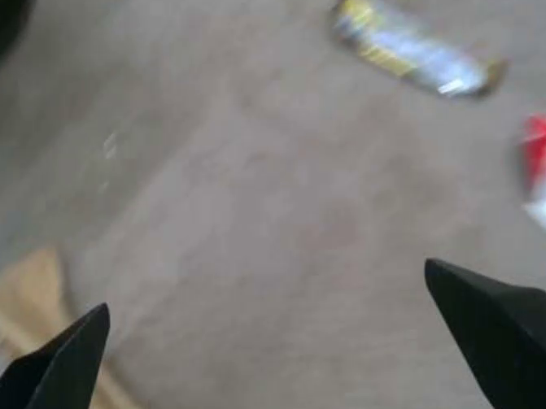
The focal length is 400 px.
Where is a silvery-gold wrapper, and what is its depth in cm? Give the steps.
Location: (375, 29)
Endpoints: (333, 10), (491, 90)
Span in the image = √((491 − 333)² + (90 − 10)²) = 177 px
Real span ≈ 20.8 cm
Distance = focal length × real span ÷ span in the image = 400 × 20.8 ÷ 177 = 47.0 cm
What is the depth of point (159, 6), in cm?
55.5
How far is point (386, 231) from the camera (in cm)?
39.3
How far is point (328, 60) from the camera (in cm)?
49.7
